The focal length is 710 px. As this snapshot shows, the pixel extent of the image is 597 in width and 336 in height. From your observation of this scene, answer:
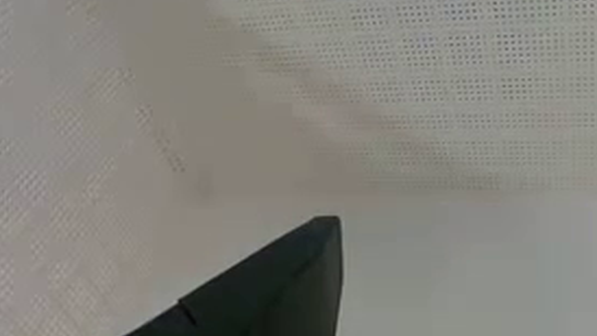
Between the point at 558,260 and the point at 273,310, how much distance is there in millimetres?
312

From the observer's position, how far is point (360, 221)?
0.418 m

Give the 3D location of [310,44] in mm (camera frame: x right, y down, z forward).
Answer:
(7, -63, 365)

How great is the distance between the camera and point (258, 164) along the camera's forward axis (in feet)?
1.403

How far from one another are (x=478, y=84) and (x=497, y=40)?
28mm

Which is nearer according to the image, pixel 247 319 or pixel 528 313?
pixel 247 319

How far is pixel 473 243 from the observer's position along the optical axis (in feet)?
1.252

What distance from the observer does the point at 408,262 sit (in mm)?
387

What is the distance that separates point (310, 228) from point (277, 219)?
336mm

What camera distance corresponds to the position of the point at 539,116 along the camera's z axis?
1.148 ft

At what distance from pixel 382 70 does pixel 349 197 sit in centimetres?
9.5

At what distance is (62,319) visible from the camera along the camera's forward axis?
0.406 meters

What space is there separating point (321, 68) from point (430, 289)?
12.9 centimetres

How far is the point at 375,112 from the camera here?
38.0 centimetres

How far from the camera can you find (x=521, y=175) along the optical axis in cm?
37.7

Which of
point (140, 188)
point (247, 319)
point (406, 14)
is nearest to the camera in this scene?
point (247, 319)

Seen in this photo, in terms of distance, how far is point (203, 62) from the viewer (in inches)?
15.44

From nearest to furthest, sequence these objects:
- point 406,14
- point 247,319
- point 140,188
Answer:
point 247,319 < point 406,14 < point 140,188

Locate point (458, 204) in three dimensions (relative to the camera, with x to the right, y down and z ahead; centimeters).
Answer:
(9.3, 2.1, 40.4)

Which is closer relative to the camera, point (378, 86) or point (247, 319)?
point (247, 319)

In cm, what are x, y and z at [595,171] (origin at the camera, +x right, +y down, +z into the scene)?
(16.0, 0.3, 36.1)

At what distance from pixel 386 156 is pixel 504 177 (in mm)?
67
